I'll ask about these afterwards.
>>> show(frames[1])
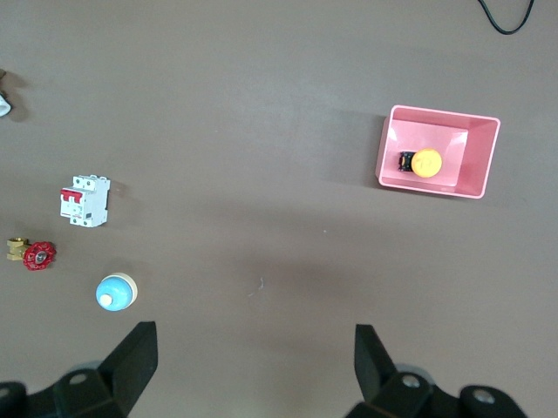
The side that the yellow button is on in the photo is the right.
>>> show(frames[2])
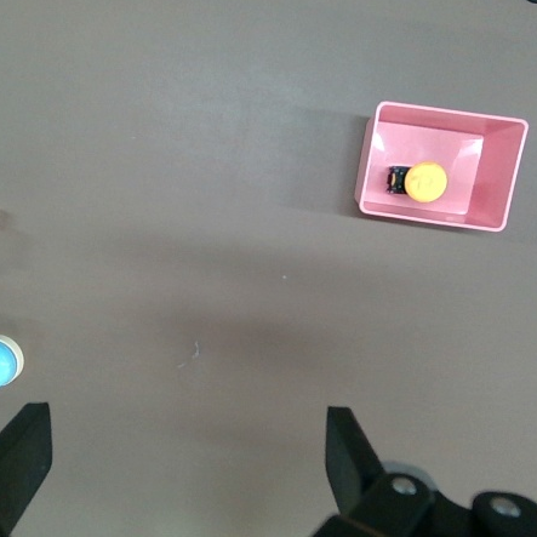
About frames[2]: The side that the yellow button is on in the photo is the right.
